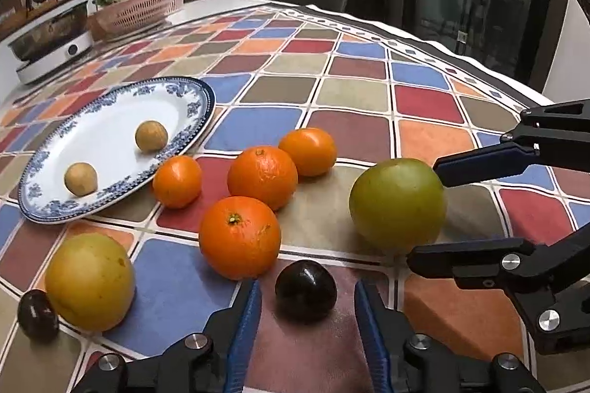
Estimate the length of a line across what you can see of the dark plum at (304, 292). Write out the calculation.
True size ≈ 2.7 cm
Edges: (274, 292), (337, 292)
Size in pixels = 337 − 274 = 63 px
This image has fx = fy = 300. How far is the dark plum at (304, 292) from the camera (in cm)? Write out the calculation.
Depth = focal length × true size ÷ size in pixels = 300 × 2.7 ÷ 63 = 12.9 cm
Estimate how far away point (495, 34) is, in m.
0.928
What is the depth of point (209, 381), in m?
0.064
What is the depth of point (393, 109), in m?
0.256
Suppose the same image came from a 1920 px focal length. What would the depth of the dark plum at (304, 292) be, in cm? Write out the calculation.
Depth = focal length × true size ÷ size in pixels = 1920 × 2.7 ÷ 63 = 82.3 cm
